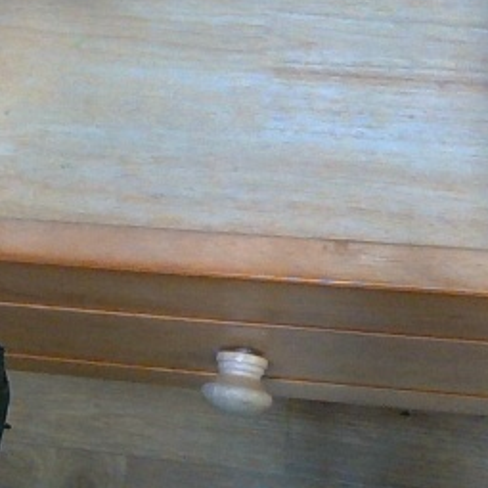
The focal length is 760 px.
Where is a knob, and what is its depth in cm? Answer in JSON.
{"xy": [240, 381], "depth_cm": 25.6}
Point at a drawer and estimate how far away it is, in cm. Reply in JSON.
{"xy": [207, 270], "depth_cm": 21.0}
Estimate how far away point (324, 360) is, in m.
0.263
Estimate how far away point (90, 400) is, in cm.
60.2
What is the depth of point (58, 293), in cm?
23.9
